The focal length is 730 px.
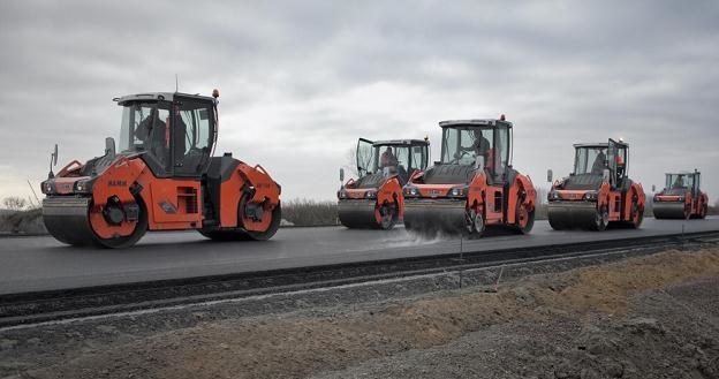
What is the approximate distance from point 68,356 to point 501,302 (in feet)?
14.9

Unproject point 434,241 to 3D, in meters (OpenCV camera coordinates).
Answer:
(1.72, 1.18, 16.58)

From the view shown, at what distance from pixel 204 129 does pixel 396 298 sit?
740 cm

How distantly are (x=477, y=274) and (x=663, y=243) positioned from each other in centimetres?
928

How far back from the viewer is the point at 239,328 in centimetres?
582

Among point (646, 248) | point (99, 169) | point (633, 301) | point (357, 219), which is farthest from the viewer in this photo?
point (357, 219)

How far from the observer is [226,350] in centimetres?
528

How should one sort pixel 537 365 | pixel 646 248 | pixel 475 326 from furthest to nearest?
pixel 646 248 > pixel 475 326 > pixel 537 365

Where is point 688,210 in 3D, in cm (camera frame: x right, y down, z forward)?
(1673, 105, 3700)

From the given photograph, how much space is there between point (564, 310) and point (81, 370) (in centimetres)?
530

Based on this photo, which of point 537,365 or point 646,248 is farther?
point 646,248

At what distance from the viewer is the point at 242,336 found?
18.5 feet

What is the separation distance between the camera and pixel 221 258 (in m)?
11.2

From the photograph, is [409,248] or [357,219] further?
[357,219]

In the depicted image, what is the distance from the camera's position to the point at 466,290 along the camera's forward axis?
8.83m

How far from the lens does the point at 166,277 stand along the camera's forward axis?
8.68 m

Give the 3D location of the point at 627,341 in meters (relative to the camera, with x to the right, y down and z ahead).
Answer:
(2.59, 1.47, 7.03)

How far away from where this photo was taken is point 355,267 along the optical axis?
10.5 m

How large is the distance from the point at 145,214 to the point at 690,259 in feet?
32.9

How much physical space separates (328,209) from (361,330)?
2316 centimetres

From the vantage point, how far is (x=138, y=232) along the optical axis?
1285 cm

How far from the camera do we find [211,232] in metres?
15.5

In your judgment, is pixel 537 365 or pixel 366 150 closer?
pixel 537 365
